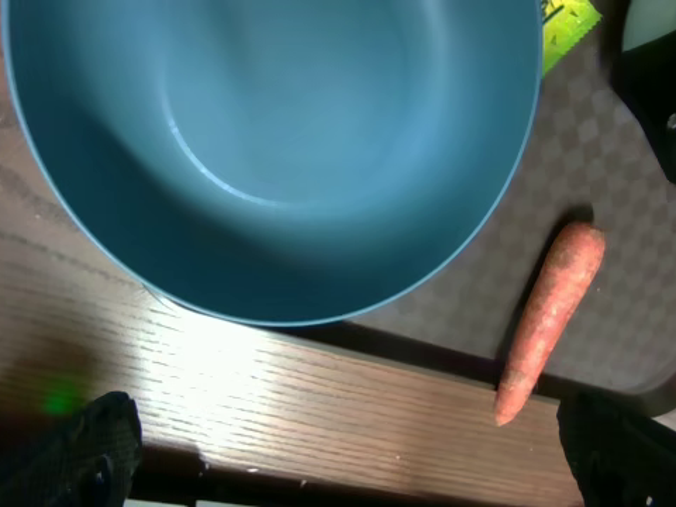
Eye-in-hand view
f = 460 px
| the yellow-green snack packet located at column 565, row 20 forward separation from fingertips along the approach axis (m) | 0.184 |
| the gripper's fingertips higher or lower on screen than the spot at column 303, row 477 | higher |
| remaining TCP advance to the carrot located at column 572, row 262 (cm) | 16.2 |
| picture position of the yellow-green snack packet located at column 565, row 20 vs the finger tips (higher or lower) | higher |
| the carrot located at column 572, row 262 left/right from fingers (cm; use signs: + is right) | 13.0 |
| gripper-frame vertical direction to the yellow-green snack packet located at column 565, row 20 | up |
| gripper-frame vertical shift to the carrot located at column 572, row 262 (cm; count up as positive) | -4.7 |
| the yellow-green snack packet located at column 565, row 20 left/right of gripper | right |
